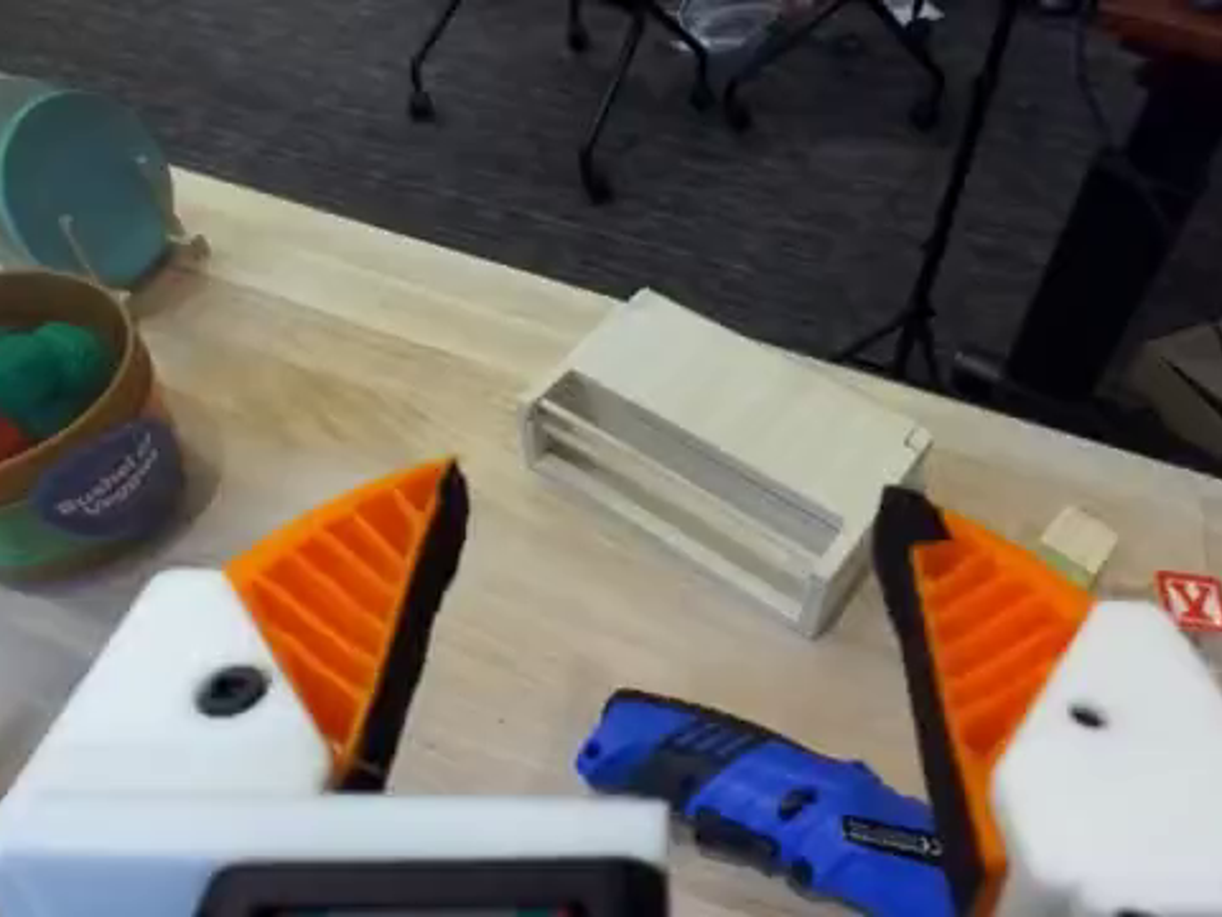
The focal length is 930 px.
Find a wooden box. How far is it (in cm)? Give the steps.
Position in the image: (714, 472)
Opposite edges: (663, 540), (780, 349)
Size in pixels = √((780 − 663)² + (540 − 349)²) = 224 px
True size ≈ 12.0 cm
Distance from the camera = focal length × true size ÷ size in pixels = 930 × 12.0 ÷ 224 = 49.8 cm
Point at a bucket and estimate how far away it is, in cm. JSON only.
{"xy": [1, 436], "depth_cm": 45.5}
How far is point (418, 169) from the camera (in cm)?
221.3
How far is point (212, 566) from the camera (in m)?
0.476
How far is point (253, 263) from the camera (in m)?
0.626
